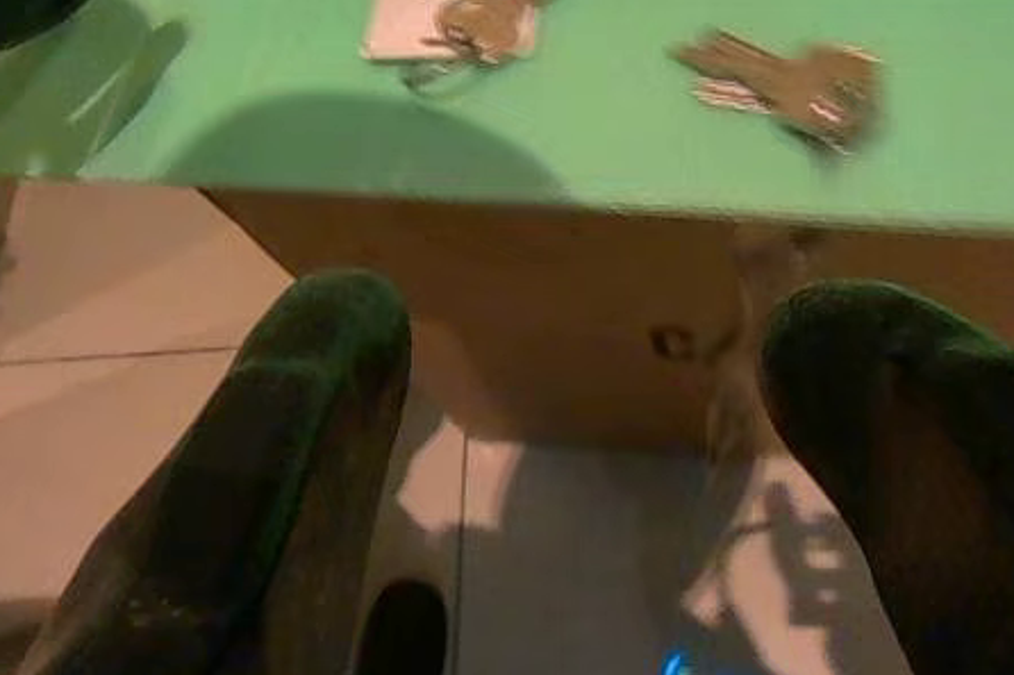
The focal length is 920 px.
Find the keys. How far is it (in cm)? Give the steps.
Location: (790, 85)
Edge pixels: (695, 82), (880, 105)
Size in pixels = √((880 − 695)² + (105 − 82)²) = 186 px
Real size ≈ 4.2 cm
Distance = focal length × real size / size in pixels = 920 × 4.2 / 186 = 20.8 cm
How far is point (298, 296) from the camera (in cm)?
8.8
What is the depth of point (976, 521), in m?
0.068
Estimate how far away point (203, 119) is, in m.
0.254
